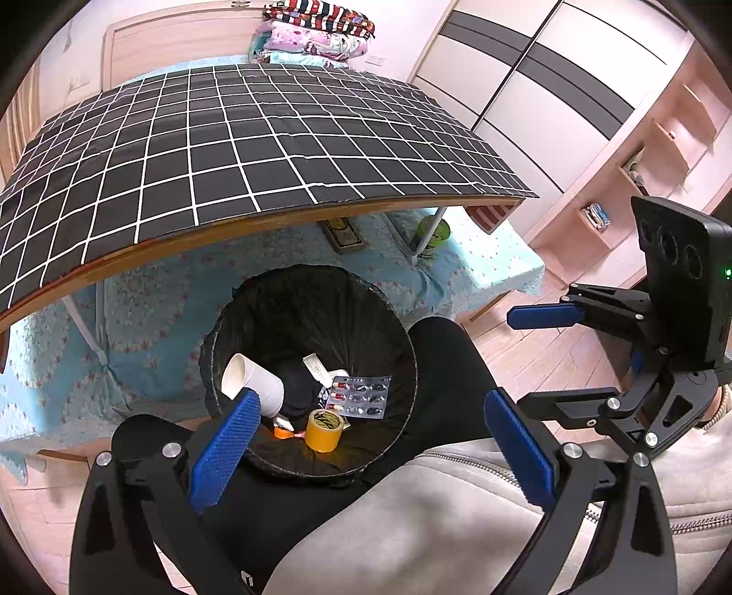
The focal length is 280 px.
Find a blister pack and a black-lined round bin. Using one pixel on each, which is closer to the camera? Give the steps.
Blister pack: at (359, 396), depth ≈ 37.3 cm
Black-lined round bin: at (256, 311), depth ≈ 31.0 cm
Compare the depths: 31.0 < 37.3
Answer: black-lined round bin
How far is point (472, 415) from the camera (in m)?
0.377
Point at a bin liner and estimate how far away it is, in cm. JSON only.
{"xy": [316, 311], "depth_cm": 35.9}
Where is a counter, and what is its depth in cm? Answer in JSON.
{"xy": [229, 137], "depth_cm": 22.7}
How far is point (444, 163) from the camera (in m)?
0.352
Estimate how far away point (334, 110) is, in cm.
32.8
